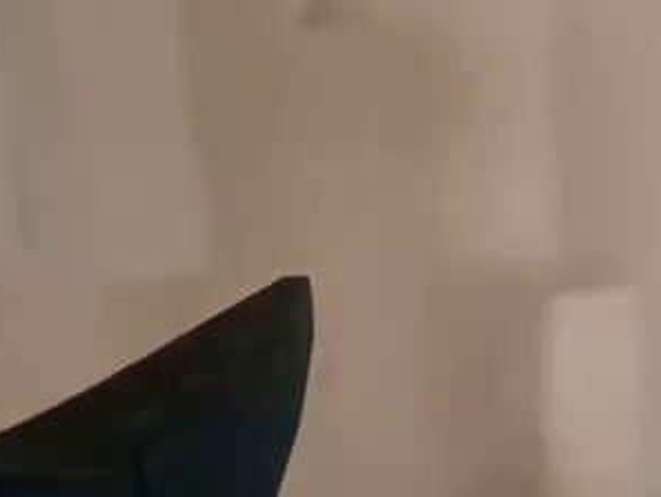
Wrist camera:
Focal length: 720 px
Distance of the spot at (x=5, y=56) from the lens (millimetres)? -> 288 millimetres
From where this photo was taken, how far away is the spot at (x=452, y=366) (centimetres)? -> 30.9 centimetres
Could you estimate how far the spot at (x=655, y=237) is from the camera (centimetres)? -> 28.4 centimetres
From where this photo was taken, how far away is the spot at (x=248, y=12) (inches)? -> 10.8 inches
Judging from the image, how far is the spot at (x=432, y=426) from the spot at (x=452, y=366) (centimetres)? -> 3.0 centimetres
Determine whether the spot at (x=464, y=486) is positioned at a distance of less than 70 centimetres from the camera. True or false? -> True
